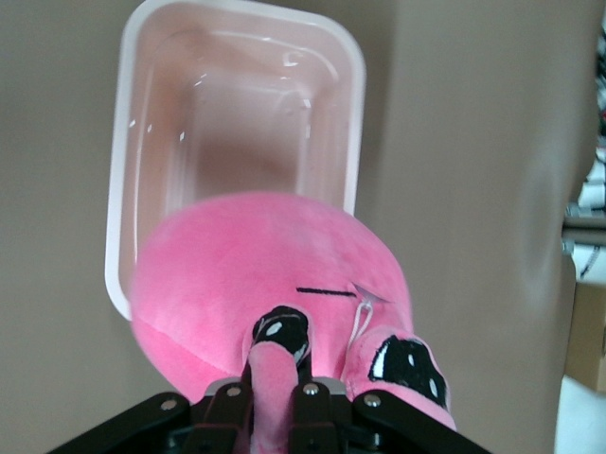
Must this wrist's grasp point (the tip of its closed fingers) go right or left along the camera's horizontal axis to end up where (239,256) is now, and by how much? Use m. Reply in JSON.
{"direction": "left", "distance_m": 0.027}

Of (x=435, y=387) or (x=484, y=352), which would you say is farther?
(x=484, y=352)

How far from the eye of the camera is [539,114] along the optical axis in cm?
57.0

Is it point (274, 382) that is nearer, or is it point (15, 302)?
point (274, 382)

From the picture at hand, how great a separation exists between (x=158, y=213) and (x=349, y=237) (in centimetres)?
31.7

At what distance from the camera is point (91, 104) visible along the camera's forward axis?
45.6 cm

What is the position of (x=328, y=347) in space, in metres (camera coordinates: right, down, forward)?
(0.011, 0.055, 0.170)

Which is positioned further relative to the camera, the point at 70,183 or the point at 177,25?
the point at 70,183

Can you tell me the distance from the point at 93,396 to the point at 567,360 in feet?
2.38

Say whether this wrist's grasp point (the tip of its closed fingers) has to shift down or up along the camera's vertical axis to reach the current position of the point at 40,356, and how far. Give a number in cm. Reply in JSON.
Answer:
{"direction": "down", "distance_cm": 10.3}

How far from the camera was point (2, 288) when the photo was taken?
452 millimetres

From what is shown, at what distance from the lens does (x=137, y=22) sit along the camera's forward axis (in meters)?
0.34

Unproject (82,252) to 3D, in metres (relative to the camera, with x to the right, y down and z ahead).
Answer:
(-0.286, 0.030, 0.467)

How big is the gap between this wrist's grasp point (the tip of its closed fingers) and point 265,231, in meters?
0.08

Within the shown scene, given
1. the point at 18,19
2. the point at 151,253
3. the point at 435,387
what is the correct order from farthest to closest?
the point at 18,19
the point at 151,253
the point at 435,387

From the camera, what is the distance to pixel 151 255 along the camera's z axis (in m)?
0.22

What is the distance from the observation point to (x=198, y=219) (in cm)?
23.2

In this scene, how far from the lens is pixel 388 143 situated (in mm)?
528

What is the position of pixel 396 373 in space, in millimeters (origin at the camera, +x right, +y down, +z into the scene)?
(37, 58, 147)

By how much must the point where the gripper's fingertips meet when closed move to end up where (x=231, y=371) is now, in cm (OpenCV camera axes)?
(-2.4, 0.7, 0.7)

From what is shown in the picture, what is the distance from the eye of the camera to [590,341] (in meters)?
0.57

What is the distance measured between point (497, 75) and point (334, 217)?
0.48m

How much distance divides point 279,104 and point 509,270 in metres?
0.44

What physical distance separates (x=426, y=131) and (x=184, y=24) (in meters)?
0.35

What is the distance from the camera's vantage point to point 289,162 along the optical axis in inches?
19.80

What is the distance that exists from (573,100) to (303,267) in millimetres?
615

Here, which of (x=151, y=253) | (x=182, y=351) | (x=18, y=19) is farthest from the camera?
(x=18, y=19)
